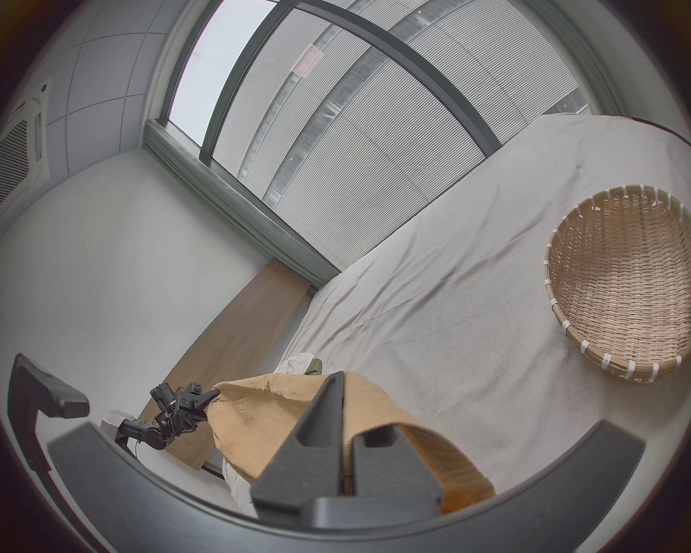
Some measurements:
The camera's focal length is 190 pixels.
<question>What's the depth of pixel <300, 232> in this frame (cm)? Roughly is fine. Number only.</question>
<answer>150</answer>
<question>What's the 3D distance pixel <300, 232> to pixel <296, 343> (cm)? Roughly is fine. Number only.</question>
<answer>89</answer>
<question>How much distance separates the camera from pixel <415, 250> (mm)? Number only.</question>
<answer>724</answer>
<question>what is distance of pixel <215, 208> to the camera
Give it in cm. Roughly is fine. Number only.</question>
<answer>133</answer>
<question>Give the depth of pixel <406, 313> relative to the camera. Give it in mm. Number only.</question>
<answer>493</answer>
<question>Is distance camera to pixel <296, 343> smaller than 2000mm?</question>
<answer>Yes</answer>
